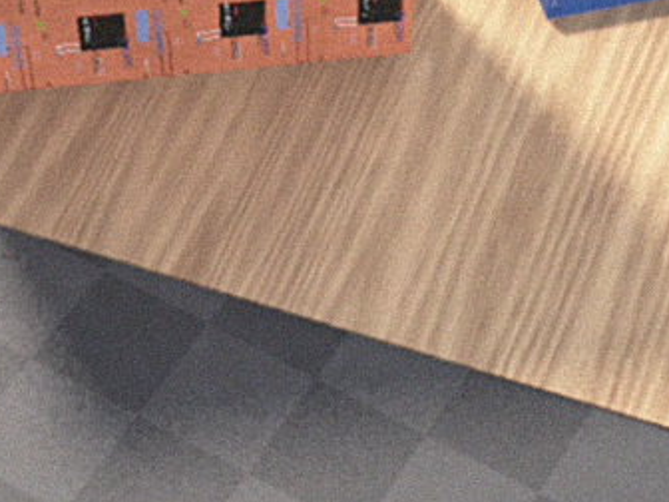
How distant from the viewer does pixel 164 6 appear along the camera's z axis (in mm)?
852

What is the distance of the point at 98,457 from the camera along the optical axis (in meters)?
0.78

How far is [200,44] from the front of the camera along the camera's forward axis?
2.863 feet

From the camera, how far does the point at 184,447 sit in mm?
787

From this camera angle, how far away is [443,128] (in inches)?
34.33

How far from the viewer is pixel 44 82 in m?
0.88

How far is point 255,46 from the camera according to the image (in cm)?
87.8
